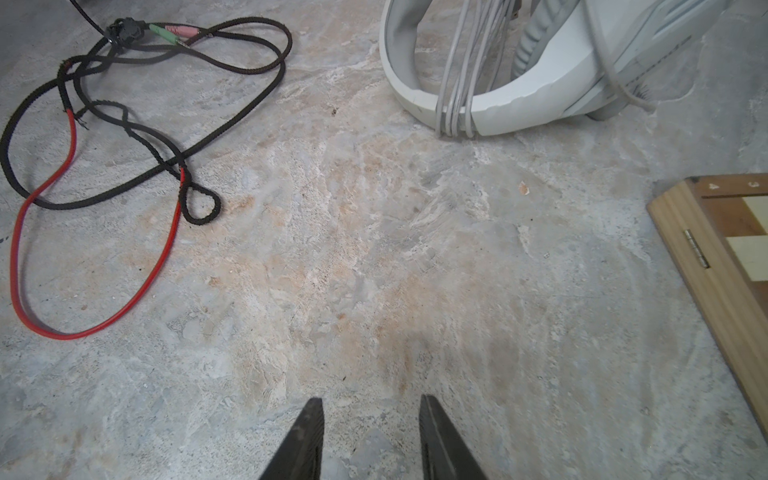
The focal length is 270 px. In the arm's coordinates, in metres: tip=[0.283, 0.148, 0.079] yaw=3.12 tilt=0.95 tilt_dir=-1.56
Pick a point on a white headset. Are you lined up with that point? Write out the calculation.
White headset: at (590, 47)
Spot straight below the gripper: (372, 411)
Error right in the image ≈ 0.118 m
Error up in the image ≈ 0.157 m
Image right, in the arm's axes = (cos(yaw), sin(yaw)) = (cos(3.12), sin(3.12)) = (-1.000, 0.022)
Image up, in the arm's axes = (-sin(yaw), cos(yaw)) = (-0.022, -1.000)
Move = error right × image right + error up × image up = 0.118 × (-1.000, 0.022) + 0.157 × (-0.022, -1.000) = (-0.121, -0.154) m
Goal = tip + move = (0.283, 0.148) + (-0.121, -0.154) = (0.162, -0.006) m
Length of the move = √((-0.121)² + (-0.154)²) = 0.196 m
Lined up (within 0.02 m)? 0.196 ≥ 0.02, so no
